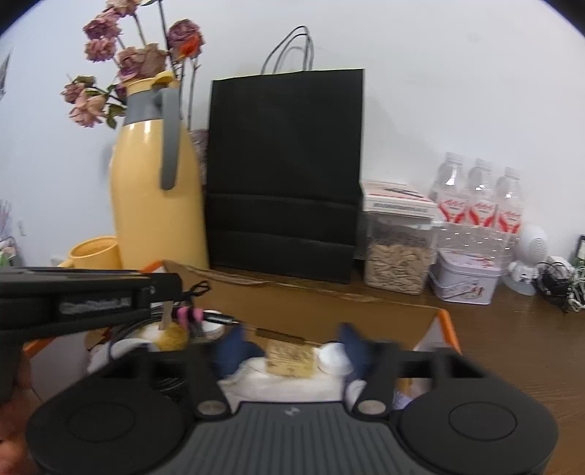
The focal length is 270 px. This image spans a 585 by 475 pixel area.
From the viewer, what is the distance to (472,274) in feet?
1.151

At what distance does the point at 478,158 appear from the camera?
393mm

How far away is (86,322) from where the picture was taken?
0.081m

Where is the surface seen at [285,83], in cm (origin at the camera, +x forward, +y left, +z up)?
(34.6, 1.2, 27.1)

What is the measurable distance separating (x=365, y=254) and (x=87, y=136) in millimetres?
843

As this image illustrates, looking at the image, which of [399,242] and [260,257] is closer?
[399,242]

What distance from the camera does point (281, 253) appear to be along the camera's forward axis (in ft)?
1.443

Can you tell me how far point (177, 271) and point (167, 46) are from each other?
339mm

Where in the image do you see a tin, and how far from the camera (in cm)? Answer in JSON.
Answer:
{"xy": [466, 281], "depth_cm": 35.6}

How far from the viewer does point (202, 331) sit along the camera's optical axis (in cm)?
21.2

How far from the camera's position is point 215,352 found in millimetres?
86

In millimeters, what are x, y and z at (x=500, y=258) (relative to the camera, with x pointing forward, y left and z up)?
(402, -386, 8)

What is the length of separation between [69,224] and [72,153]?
26.5 centimetres

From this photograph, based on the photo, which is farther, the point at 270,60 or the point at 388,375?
the point at 270,60

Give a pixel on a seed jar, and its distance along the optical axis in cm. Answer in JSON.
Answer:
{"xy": [397, 256], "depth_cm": 37.9}

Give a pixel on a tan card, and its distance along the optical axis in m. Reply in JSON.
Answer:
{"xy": [291, 360], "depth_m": 0.178}

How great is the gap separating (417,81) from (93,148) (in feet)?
2.768

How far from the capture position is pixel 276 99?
35.9 centimetres

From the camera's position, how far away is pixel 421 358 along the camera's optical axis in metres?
0.079

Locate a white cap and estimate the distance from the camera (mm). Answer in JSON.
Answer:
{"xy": [333, 358], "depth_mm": 179}

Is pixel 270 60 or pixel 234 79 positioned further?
pixel 270 60
